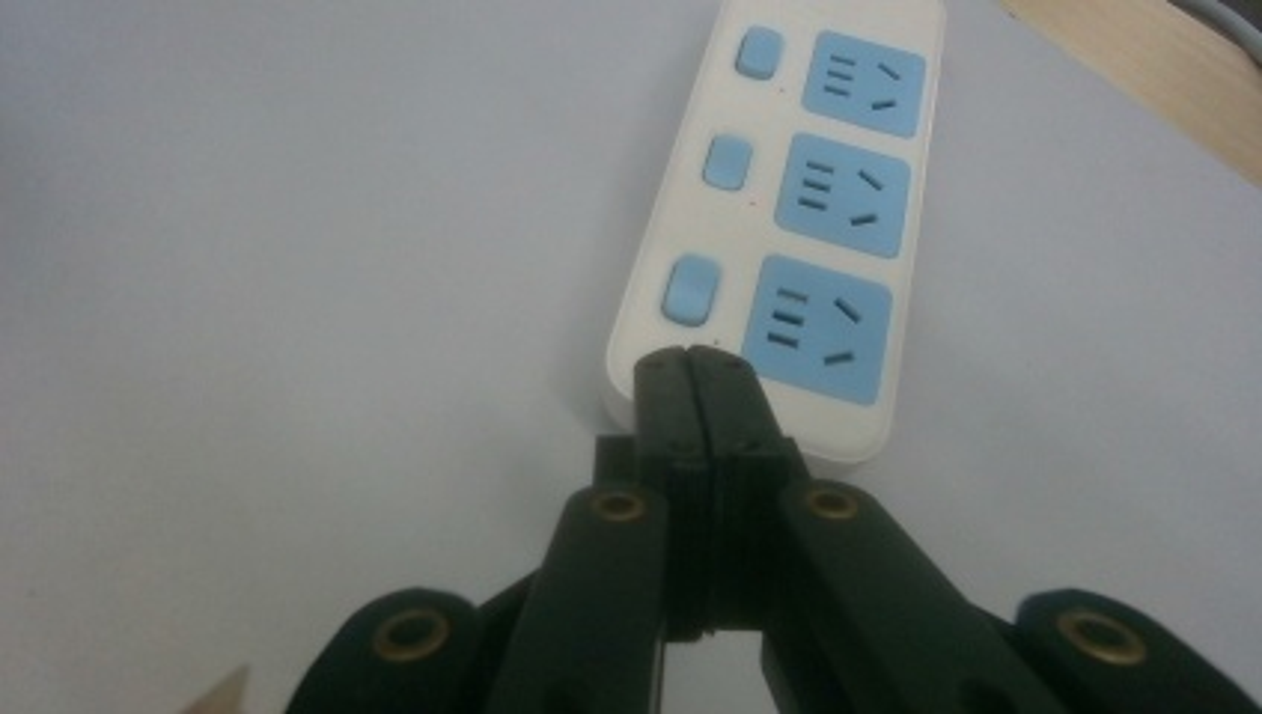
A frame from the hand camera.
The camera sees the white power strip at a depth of 0.17 m.
